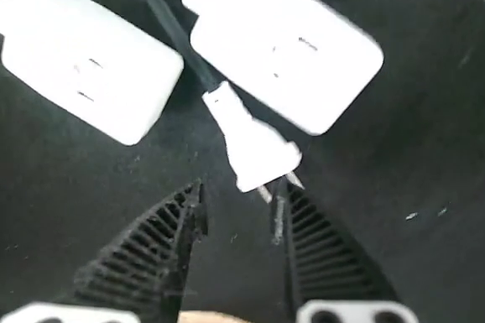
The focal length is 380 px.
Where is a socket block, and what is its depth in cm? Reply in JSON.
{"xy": [86, 61], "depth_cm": 11.0}
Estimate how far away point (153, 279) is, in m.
0.089
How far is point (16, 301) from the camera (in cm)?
20.0
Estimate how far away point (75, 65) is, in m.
0.110
